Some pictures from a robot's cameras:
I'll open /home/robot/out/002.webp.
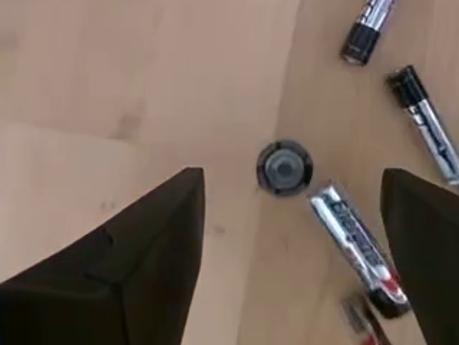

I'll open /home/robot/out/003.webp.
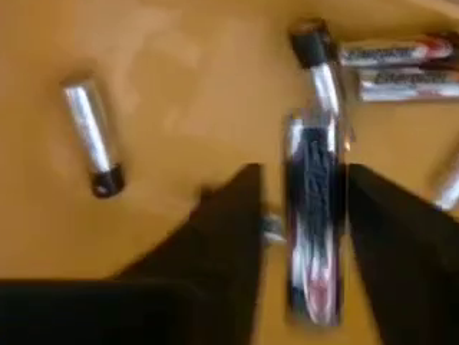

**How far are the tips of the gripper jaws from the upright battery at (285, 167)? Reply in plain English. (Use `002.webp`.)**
The Euclidean distance from the gripper fingertips to the upright battery at (285, 167) is 1.7 in.

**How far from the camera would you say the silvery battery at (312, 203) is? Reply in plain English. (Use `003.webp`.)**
The silvery battery at (312, 203) lies at roughly 4.0 in from the camera.

